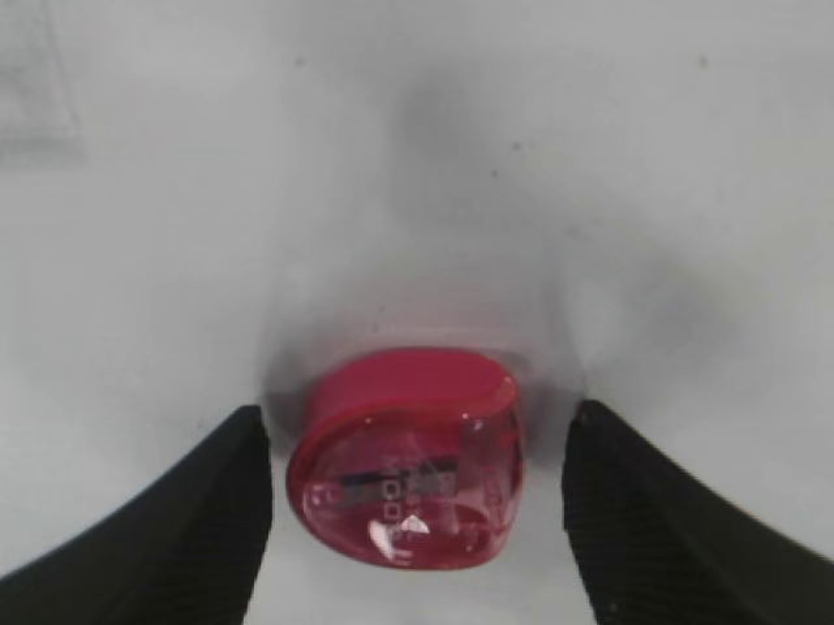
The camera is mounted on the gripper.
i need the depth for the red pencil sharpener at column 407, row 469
about 10.7 centimetres
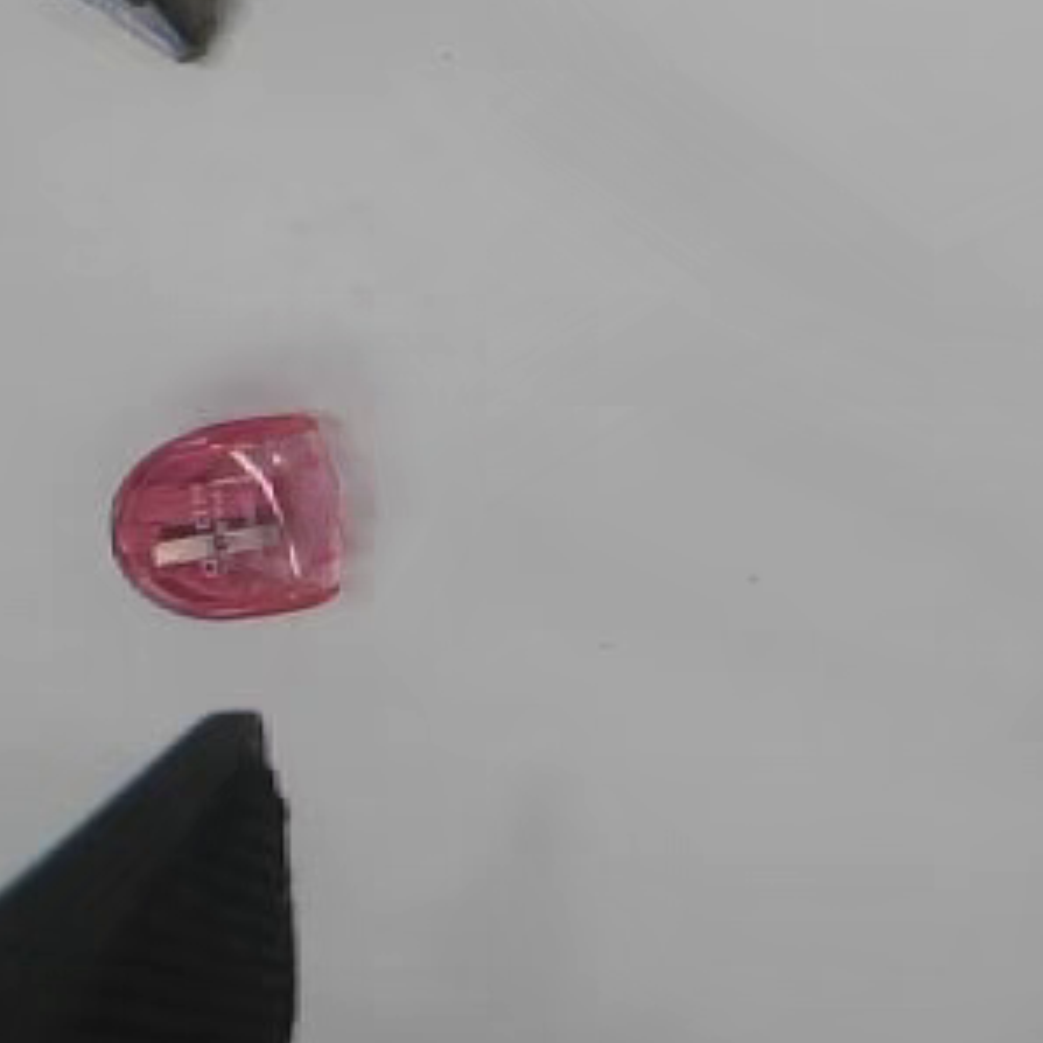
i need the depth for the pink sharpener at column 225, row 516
about 32.1 centimetres
